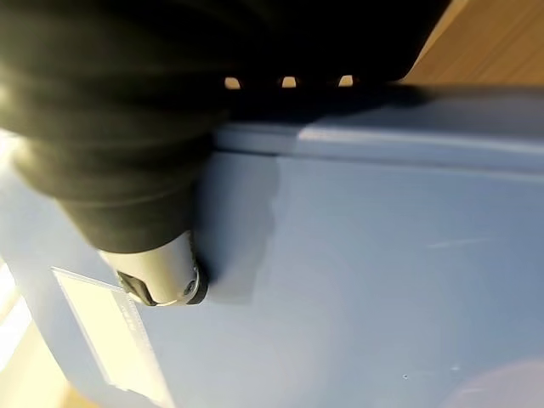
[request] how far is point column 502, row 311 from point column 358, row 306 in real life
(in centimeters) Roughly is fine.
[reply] 4cm
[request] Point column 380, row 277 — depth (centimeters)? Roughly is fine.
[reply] 9cm
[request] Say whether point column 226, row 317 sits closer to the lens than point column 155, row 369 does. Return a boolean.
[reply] True
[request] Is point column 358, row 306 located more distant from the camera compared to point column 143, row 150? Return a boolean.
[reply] True
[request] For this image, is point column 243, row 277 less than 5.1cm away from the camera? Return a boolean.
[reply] False
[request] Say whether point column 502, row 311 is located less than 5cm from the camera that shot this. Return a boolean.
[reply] False
